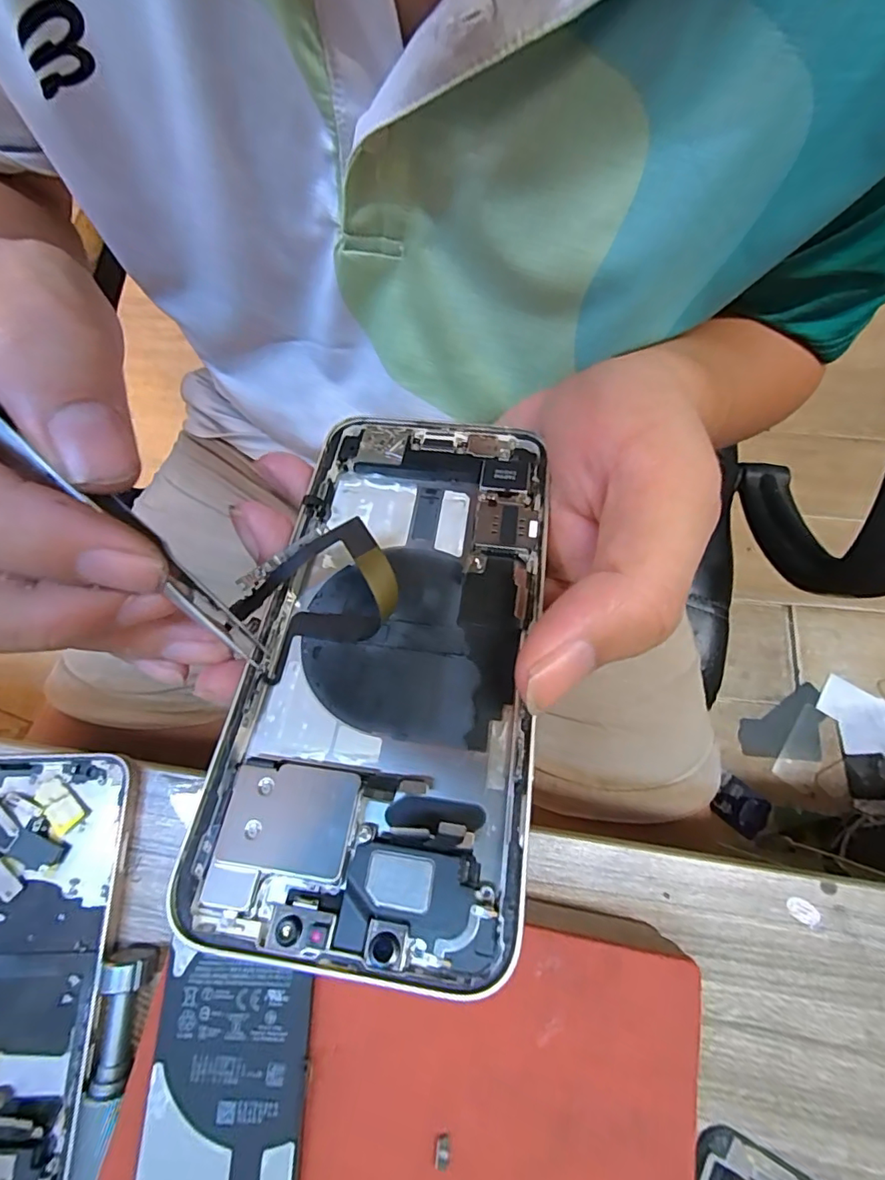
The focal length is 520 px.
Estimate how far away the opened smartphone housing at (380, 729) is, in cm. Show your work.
Endpoints: (438, 427), (332, 974)
Physical size ≈ 14.3 cm
Apparent size = √((438 − 332)² + (974 − 427)²) = 557 px
Depth = focal length × physical size ÷ apparent size = 520 × 14.3 ÷ 557 = 13.4 cm
